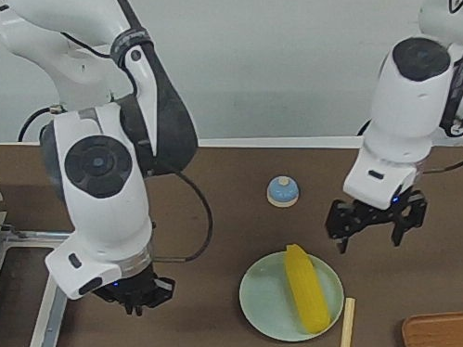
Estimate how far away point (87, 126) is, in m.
0.629
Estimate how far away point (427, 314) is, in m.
0.994
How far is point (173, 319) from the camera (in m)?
0.992
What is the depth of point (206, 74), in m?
1.826
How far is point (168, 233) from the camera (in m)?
1.104
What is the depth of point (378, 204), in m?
0.723
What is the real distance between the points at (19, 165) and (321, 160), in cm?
63.9
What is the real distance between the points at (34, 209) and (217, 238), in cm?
37.2
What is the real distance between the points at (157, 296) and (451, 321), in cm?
51.1
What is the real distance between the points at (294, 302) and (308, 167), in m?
0.344
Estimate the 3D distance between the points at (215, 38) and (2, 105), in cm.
74.9
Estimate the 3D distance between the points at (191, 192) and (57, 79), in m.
0.371
